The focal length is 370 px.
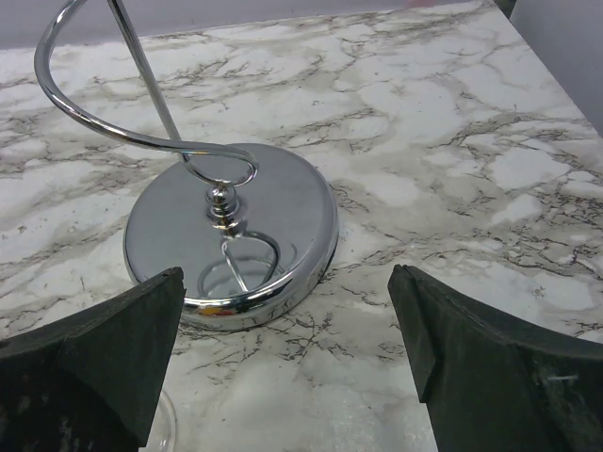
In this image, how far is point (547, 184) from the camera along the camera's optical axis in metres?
0.267

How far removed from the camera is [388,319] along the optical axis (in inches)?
8.57

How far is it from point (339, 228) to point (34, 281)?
0.705 feet

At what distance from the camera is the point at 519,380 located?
2.56 inches

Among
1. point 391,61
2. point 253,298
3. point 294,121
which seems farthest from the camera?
point 391,61

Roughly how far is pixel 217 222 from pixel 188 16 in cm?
34.1

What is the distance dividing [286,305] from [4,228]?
23.7 cm

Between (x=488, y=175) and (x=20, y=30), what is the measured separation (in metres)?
0.562

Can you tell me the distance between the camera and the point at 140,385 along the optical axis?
0.367ft

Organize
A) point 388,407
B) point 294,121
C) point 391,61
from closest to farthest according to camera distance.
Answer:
point 388,407, point 294,121, point 391,61

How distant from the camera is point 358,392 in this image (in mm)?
196

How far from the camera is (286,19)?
44.7 centimetres

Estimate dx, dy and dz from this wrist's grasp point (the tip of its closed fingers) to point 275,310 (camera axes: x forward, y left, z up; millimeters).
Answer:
(67, 11, -28)

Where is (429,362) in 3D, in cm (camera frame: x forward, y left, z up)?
(11.2, -3.8, -4.1)

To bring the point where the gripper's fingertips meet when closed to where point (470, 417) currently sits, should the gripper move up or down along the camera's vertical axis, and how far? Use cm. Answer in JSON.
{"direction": "down", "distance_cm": 2.4}

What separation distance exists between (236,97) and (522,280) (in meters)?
0.289

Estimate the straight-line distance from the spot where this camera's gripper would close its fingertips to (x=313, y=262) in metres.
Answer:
0.076

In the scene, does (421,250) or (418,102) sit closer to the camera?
(421,250)

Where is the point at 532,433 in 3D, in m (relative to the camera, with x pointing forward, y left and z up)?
(0.065, -0.041, -0.036)

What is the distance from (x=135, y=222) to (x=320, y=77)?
0.749ft

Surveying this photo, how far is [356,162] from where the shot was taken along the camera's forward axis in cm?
29.5

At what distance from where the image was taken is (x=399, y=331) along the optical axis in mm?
213

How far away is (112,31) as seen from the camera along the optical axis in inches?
17.99

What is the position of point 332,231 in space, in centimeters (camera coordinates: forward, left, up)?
(23.9, -1.8, -0.2)

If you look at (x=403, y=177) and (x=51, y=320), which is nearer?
(x=51, y=320)

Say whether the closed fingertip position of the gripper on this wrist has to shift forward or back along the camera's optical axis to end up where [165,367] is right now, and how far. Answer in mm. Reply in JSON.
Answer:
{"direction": "back", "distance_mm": 18}

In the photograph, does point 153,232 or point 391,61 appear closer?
point 153,232
